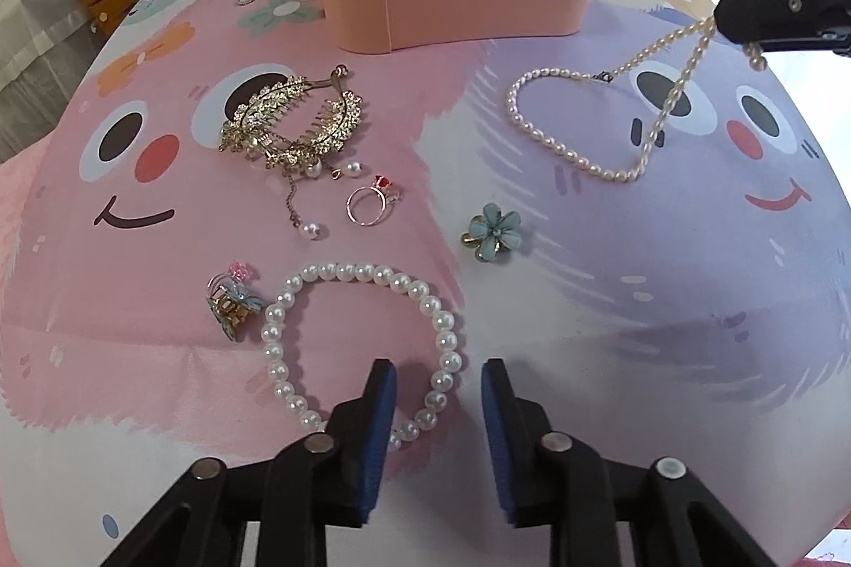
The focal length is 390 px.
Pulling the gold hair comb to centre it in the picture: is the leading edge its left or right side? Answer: right
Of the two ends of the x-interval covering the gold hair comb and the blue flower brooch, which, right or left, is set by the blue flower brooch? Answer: right
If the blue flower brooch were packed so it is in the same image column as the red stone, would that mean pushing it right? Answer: no
